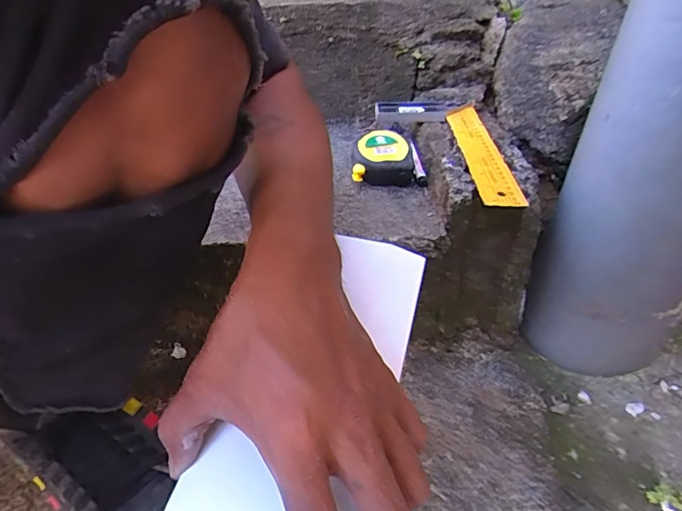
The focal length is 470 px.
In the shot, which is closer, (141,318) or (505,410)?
(141,318)

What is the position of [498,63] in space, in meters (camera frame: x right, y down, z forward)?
(0.214, -0.266, 0.667)

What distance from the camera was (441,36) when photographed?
24.84 inches

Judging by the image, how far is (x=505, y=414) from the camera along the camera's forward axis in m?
0.49

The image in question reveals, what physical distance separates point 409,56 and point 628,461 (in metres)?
0.52

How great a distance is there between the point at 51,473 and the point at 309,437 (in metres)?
0.31

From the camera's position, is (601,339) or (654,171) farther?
(601,339)

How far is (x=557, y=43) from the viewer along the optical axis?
23.18 inches

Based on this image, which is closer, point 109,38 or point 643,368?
point 109,38

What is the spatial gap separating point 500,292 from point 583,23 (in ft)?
1.22

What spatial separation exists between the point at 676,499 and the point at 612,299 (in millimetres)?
185

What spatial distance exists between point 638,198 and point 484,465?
0.28m

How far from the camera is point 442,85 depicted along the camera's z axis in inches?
26.09

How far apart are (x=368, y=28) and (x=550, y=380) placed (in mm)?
482

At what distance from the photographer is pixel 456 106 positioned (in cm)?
62.3

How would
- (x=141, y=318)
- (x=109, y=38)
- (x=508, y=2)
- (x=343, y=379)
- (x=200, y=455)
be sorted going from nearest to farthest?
1. (x=109, y=38)
2. (x=343, y=379)
3. (x=200, y=455)
4. (x=141, y=318)
5. (x=508, y=2)

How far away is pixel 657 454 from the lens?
48.2 cm

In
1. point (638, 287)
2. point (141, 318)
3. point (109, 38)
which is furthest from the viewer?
point (638, 287)

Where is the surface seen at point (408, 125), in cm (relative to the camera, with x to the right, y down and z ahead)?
(9.2, -18.0, 66.0)

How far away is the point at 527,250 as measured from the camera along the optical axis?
19.74 inches

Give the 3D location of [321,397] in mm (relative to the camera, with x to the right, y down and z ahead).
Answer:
(-9, 61, 200)

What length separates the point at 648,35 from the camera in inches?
14.54

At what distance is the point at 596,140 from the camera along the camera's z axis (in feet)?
1.47
